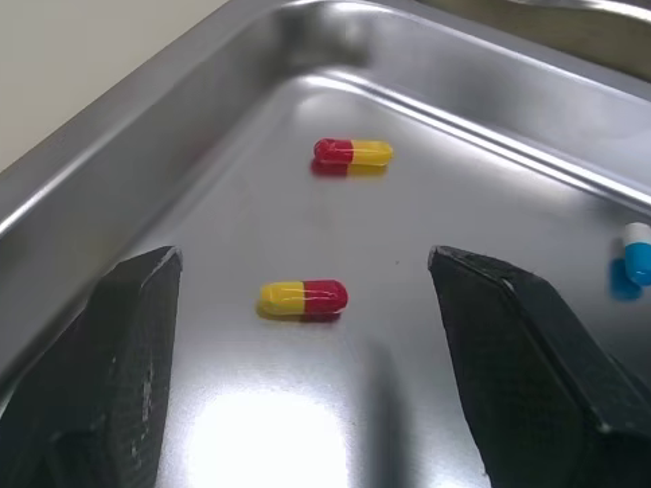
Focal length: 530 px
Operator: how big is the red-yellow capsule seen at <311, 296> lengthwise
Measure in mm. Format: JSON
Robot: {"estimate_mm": 19}
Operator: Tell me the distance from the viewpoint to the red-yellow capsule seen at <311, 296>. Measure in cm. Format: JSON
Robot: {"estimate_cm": 11.7}
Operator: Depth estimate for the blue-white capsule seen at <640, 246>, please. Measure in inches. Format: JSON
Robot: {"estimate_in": 5.4}
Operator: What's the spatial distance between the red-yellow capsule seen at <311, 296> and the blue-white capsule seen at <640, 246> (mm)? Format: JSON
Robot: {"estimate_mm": 91}
